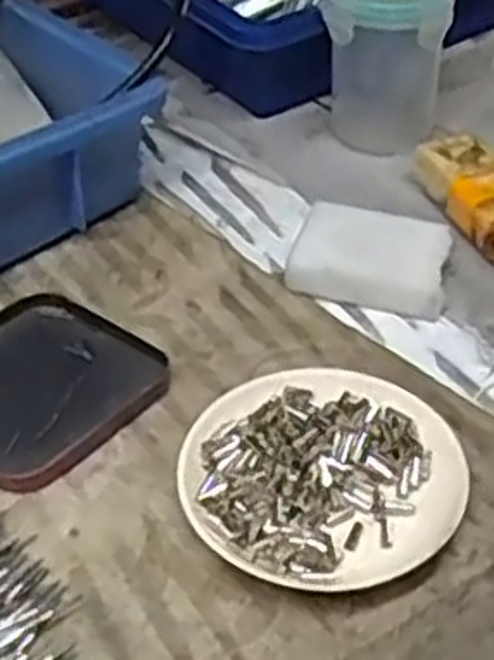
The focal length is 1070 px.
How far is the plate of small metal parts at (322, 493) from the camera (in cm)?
46.4
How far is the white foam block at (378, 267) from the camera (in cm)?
58.7
